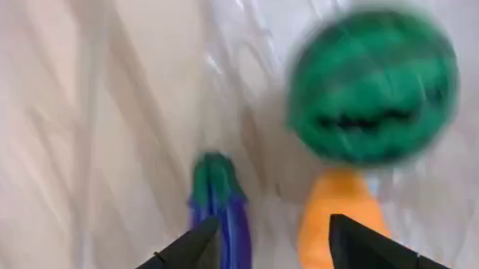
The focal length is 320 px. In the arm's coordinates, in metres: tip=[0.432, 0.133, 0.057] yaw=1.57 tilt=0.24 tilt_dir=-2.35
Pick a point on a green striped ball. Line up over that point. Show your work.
Green striped ball: at (372, 85)
Going straight down, the gripper lands at: (283, 187)
Offset right in the picture: about 0.029 m
Offset up in the picture: about 0.047 m
Picture right, in the arm's axes = (cos(yaw), sin(yaw)) = (cos(1.57), sin(1.57)) = (0.001, 1.000)
Picture up, in the arm's axes = (-sin(yaw), cos(yaw)) = (-1.000, 0.001)
Move = offset right * picture right + offset up * picture up = 0.029 * (0.001, 1.000) + 0.047 * (-1.000, 0.001) = (-0.047, 0.029) m
Goal = tip + move = (0.432, 0.133) + (-0.047, 0.029) = (0.385, 0.162) m
Length of the move = sqrt((-0.047)^2 + 0.029^2) = 0.055 m
Lined up already (within 0.02 m)? 0.055 >= 0.02, so no
